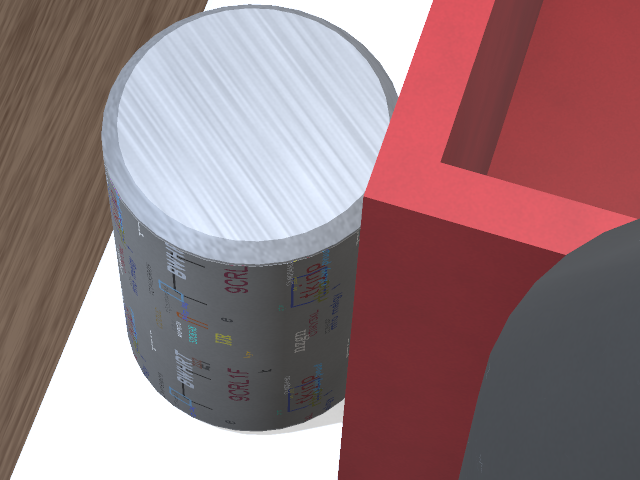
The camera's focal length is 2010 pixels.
[INFO] the can at (243, 208) camera depth (inches): 18.7
[INFO] the surface at (429, 432) z distance from camera (inches): 19.7
[INFO] depth reading for the surface at (114, 179) (inches): 19.0
